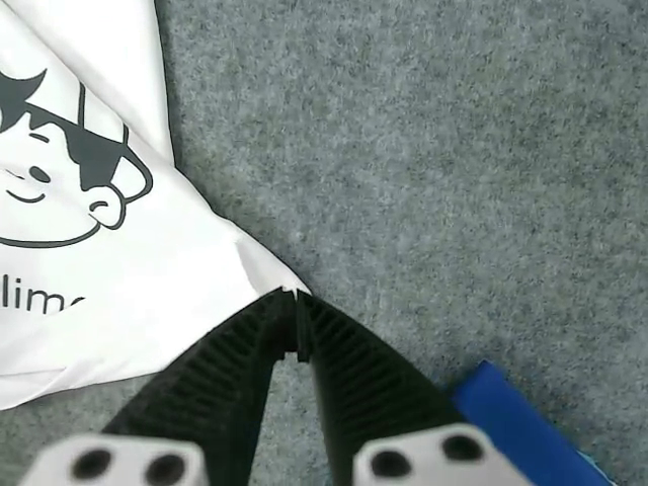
The camera is separated from pixel (208, 155) by 239mm.
Pixel (128, 101) is at a depth of 231mm.
The range from the camera to pixel (611, 253) is 256mm.
distance from pixel (57, 22) to pixel (175, 466) is roughly 231mm
distance from pixel (208, 155) to pixel (611, 253) is roughly 226mm
By my estimate, pixel (485, 306) is 259mm from the camera.
The z-distance from the camera to pixel (57, 22) is 224mm.
